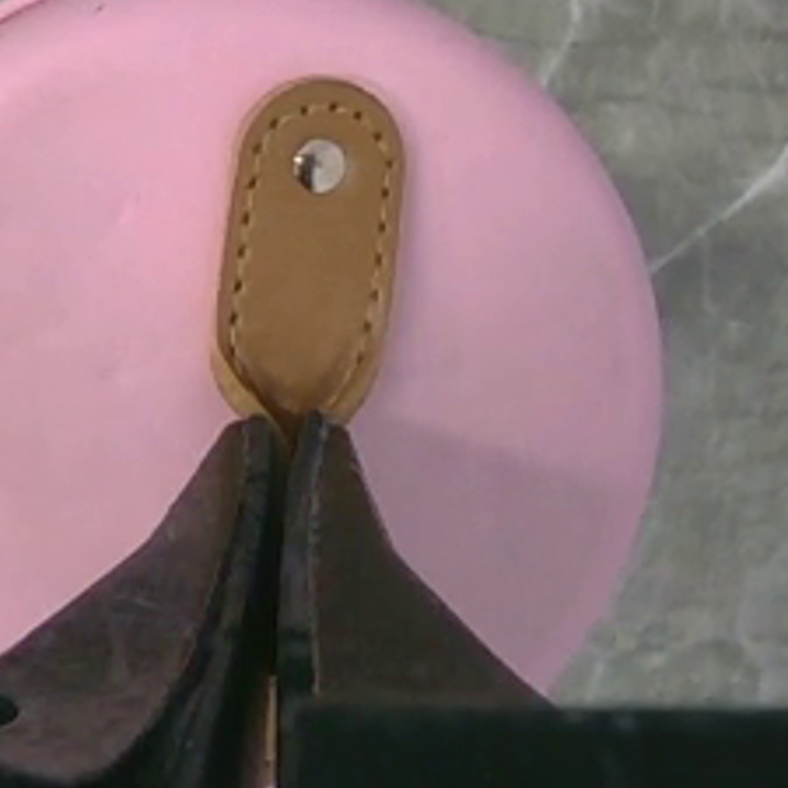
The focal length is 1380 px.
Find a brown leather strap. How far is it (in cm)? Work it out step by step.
Position in the image: (313, 253)
Edge pixels: (289, 432), (333, 81)
Apparent size = sqrt((333 - 289)^2 + (432 - 81)^2) = 354 px
Real size ≈ 3.8 cm
Distance from the camera = focal length * real size / apparent size = 1380 * 3.8 / 354 = 14.8 cm
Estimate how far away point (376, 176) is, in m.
0.150
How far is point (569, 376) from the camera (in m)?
0.161
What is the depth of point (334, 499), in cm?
11.8
